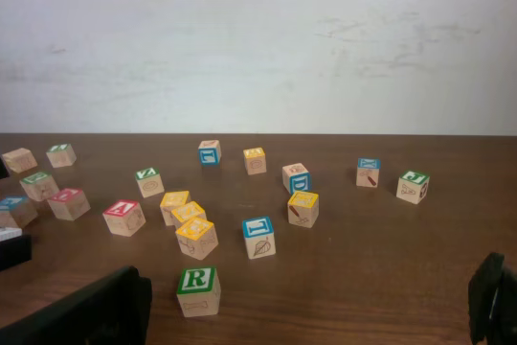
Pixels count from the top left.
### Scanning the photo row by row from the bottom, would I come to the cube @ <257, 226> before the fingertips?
No.

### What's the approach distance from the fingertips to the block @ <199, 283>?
It's 5.4 inches.

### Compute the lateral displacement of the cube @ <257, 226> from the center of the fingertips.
Approximately 1.6 inches to the left.

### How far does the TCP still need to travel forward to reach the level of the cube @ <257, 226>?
Around 8.3 inches forward.

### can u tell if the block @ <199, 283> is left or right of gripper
left

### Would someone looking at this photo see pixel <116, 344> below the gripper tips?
Yes.

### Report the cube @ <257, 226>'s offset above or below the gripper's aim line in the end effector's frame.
For the arm to point straight at the cube @ <257, 226>, its up/down shift in the tool frame is 4.8 inches down.

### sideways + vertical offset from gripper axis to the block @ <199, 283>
It's 3.3 inches to the left and 5.2 inches down in the gripper's frame.

